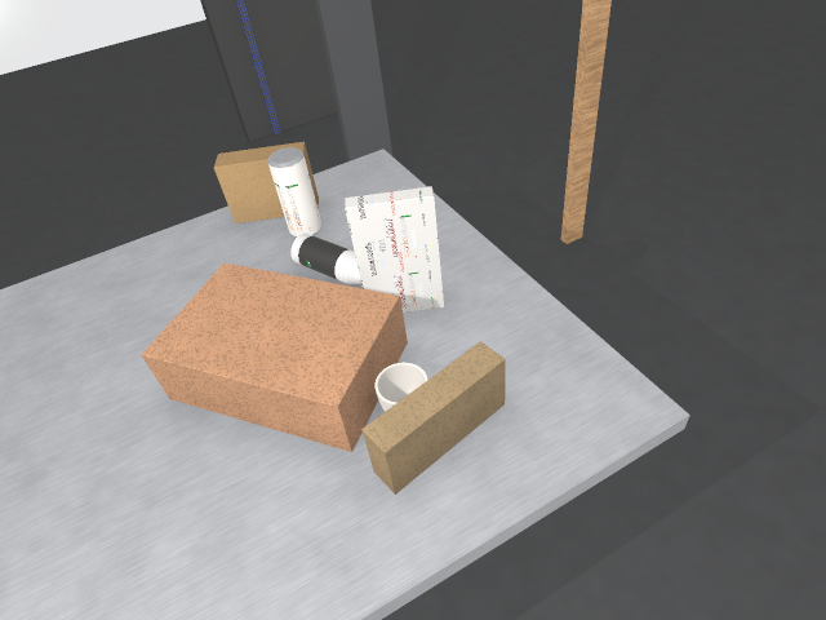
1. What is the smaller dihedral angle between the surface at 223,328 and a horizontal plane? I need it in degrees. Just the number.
0
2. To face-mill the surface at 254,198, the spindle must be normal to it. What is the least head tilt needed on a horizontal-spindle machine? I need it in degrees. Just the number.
0
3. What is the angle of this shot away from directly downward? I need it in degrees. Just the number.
46
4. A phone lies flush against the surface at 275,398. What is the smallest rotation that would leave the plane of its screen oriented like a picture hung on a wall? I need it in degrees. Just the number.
0
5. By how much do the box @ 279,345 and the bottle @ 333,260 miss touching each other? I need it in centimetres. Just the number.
6.8
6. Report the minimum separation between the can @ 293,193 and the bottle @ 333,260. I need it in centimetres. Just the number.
3.9
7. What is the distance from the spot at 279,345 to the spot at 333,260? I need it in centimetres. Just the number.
20.2
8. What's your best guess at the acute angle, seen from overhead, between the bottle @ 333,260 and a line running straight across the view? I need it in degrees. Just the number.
35
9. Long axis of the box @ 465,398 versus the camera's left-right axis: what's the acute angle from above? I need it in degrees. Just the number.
40
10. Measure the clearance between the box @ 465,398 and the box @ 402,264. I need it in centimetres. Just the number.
14.2
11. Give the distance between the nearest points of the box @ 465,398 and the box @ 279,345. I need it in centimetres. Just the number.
3.5
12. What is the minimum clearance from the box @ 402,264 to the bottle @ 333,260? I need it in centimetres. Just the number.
1.7
